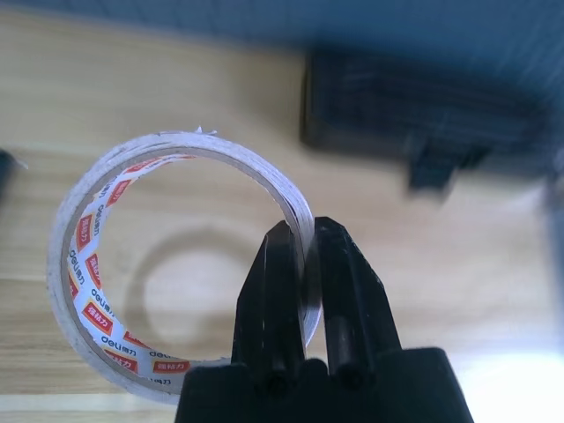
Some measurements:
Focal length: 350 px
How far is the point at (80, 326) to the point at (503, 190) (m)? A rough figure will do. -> roughly 0.30 metres
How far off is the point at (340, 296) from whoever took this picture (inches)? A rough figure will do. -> I'd estimate 3 inches.
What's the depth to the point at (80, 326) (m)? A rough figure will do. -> Looks like 0.12 metres.
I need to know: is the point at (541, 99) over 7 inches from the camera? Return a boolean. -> true
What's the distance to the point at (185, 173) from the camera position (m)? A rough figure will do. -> 0.22 metres, roughly.
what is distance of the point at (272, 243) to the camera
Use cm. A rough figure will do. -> Estimated at 11 centimetres.
